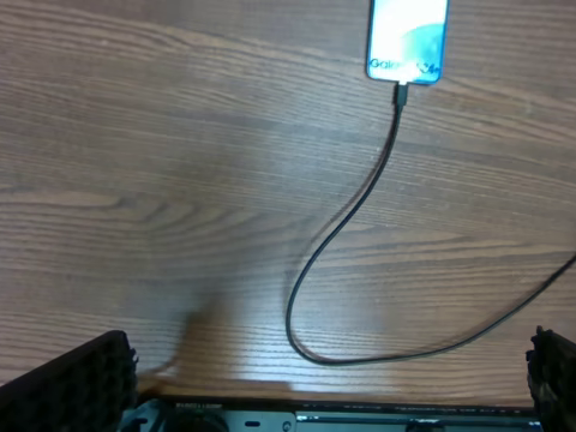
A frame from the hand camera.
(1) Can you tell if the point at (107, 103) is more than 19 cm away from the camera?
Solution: yep
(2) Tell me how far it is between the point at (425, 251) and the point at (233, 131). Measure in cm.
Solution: 23.6 cm
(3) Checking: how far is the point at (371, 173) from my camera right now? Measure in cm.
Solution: 39.6 cm
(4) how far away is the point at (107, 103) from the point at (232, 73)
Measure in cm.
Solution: 11.7 cm
